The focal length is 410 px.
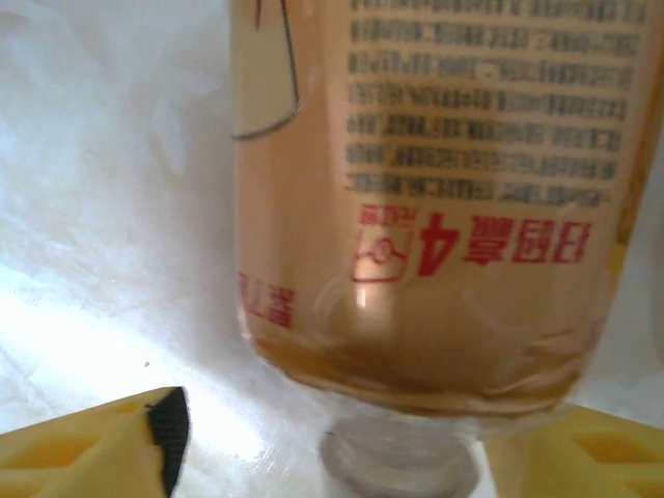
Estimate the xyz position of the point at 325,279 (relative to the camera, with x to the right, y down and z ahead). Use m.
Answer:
(-0.001, 0.004, 0.063)

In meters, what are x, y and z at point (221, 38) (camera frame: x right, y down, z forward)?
(-0.028, -0.054, 0.101)

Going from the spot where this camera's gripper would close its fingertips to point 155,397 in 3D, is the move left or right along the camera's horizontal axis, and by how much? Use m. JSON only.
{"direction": "left", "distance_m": 0.037}

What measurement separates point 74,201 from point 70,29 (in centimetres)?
4.3

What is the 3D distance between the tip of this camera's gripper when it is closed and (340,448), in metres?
0.033

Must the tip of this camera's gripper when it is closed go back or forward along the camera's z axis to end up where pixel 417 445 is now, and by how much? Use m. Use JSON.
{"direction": "forward", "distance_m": 0.021}

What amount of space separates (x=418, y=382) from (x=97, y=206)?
94 millimetres

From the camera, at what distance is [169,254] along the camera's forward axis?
11.0 centimetres

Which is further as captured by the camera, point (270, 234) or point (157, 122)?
point (157, 122)

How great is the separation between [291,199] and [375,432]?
0.261 ft

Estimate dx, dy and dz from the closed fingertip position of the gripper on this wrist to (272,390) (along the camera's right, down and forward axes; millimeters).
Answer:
(-18, 4, 23)

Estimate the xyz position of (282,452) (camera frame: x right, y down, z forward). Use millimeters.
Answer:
(-15, 59, 120)

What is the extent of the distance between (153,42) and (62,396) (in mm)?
101

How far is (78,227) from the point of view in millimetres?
109

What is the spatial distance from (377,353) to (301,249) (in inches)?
0.79

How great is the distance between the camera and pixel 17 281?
11.1cm

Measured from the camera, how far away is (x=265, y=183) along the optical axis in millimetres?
66

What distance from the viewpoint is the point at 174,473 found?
0.287 feet

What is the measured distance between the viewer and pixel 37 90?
0.103 m

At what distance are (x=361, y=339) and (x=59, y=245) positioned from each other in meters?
0.092

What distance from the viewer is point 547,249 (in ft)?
0.194

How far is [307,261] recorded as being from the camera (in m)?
0.064

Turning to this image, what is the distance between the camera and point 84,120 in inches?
4.10

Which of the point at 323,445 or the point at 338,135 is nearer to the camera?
the point at 338,135
